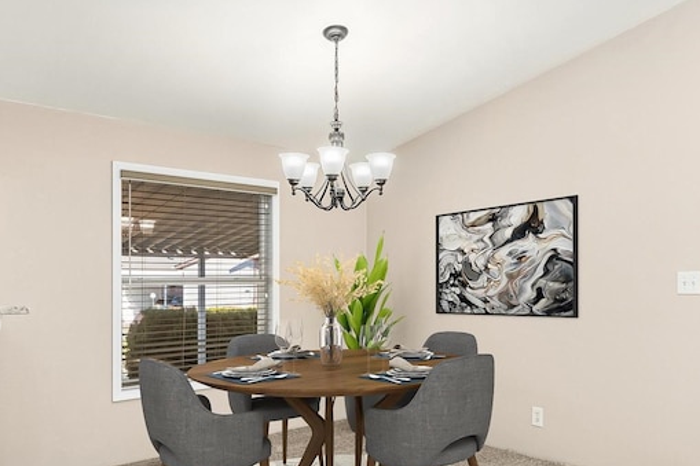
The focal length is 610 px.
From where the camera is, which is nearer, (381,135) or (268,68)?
(268,68)

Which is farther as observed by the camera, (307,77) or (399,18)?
(307,77)

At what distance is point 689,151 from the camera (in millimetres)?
3258

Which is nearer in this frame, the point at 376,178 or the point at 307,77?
the point at 376,178

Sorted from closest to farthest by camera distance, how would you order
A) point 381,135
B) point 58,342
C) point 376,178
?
point 376,178, point 58,342, point 381,135

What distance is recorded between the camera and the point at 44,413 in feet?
11.9

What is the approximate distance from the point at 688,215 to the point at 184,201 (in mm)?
3179

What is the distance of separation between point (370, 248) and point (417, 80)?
6.00 feet

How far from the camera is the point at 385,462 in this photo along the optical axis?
2508 mm

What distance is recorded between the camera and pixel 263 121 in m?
4.30

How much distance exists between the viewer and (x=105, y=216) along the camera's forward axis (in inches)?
155

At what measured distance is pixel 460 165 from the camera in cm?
454

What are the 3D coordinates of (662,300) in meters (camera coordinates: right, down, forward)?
(1.73, 0.37, 3.34)

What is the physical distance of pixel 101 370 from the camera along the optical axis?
3.88 metres

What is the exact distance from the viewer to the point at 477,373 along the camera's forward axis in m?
2.50

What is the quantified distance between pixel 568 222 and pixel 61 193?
311 cm

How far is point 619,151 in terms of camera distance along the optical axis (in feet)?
11.7

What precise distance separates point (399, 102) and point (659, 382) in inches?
93.6

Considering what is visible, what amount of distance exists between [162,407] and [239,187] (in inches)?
94.2

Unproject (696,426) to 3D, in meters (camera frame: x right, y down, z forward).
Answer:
(1.84, 1.03, 3.17)

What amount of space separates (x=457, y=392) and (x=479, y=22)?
1.98 m

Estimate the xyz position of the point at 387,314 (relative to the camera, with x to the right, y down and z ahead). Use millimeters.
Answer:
(285, 620, 4674)

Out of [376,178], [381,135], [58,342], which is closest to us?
[376,178]
